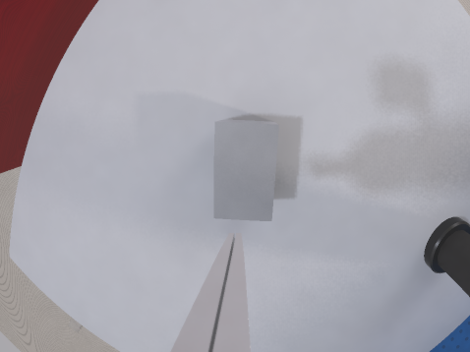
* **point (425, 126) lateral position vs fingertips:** Right: 21 centimeters
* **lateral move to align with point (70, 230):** Left: 26 centimeters
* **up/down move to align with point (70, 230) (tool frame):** Down: 8 centimeters
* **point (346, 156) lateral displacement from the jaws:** Right: 11 centimeters
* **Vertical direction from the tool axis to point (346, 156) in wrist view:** Up
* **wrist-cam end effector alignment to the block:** Right: 0 centimeters, up: 2 centimeters
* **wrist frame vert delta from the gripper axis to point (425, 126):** Up: 6 centimeters
